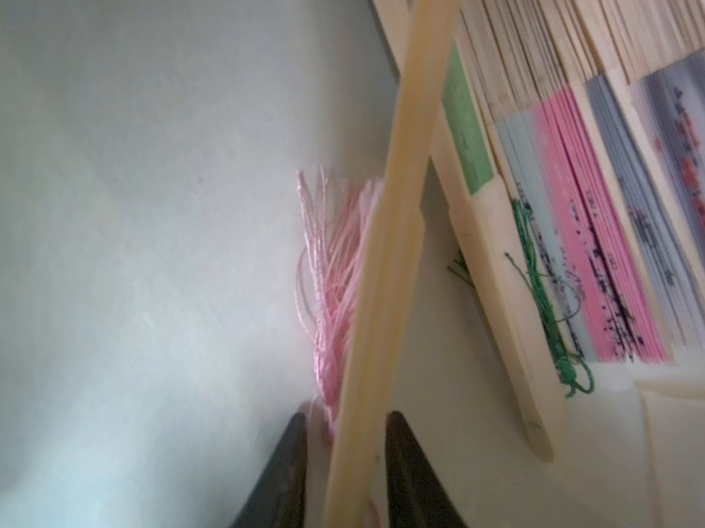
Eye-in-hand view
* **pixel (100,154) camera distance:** 0.079m
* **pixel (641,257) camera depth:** 0.150m
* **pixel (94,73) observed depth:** 0.077m
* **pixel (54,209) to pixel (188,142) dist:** 0.038m
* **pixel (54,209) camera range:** 0.077m
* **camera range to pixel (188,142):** 0.088m
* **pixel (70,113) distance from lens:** 0.076m
